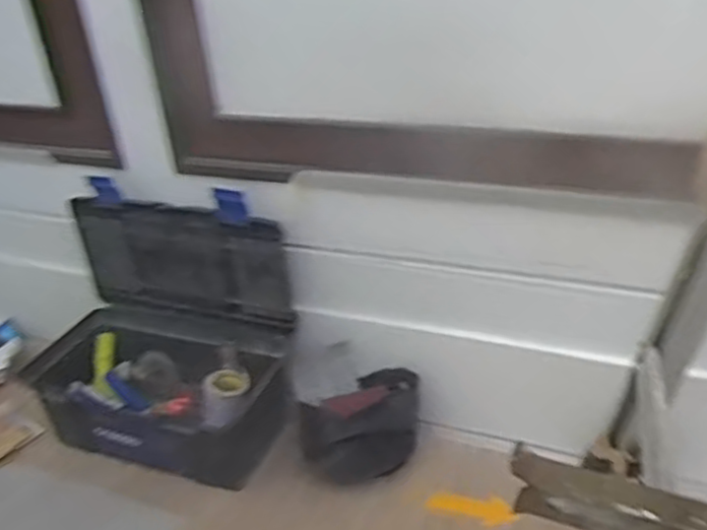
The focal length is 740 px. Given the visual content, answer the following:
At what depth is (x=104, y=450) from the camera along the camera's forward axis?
3.945 feet

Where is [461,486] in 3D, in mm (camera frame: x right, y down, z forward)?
(155, 318, 1063)

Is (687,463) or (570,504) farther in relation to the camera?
(687,463)

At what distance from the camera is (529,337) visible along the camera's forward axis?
1.032 m

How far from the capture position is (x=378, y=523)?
39.62 inches

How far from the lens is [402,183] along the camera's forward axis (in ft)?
3.320

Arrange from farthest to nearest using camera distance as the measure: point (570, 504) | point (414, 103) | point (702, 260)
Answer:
point (414, 103), point (702, 260), point (570, 504)

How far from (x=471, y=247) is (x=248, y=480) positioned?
1.601 feet

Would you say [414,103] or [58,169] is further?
[58,169]

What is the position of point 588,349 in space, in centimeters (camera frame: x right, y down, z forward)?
(31.5, 11.4, 99.3)

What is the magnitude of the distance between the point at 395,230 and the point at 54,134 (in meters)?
0.608

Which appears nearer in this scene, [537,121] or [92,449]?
[537,121]

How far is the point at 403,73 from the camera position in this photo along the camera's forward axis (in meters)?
0.945

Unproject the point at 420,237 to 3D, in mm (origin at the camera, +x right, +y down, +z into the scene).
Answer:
(93, -39, 1035)

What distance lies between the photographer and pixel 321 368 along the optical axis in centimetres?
117.4

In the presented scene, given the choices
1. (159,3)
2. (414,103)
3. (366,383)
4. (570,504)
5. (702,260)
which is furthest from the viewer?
(366,383)

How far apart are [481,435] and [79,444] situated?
65.5cm

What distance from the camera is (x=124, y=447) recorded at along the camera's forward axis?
1.165 m

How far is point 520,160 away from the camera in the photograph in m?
0.943

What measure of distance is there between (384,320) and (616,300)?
1.087 ft

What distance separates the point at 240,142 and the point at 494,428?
0.576m

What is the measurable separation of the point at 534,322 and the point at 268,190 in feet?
1.371

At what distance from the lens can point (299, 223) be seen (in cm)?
108.3
